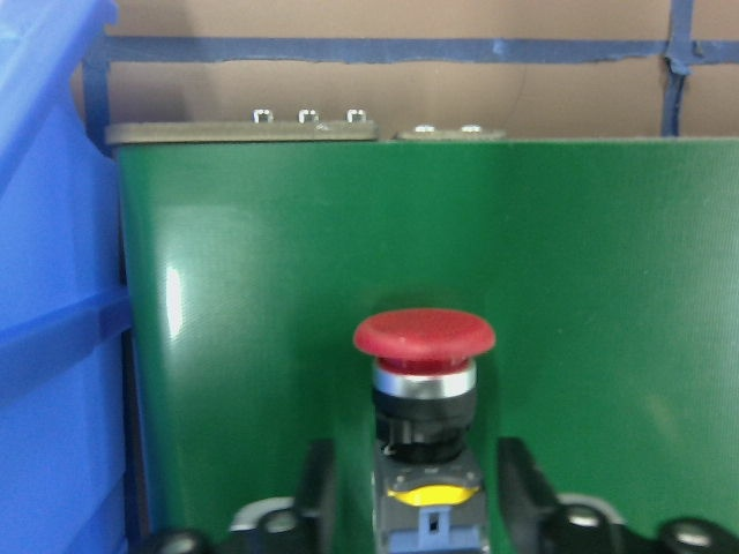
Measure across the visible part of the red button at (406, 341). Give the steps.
Actual size ≈ 3.8 cm
Edge pixels: (355, 341), (494, 341)
Size in pixels = 494 - 355 = 139 px
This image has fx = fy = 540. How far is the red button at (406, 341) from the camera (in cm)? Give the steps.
Depth = focal length × actual size / size in pixels = 540 × 3.8 / 139 = 14.8 cm
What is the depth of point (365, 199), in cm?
16.0
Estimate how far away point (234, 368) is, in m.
0.165
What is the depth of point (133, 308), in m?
0.165
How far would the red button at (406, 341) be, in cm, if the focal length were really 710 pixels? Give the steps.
Depth = focal length × actual size / size in pixels = 710 × 3.8 / 139 = 19.4 cm
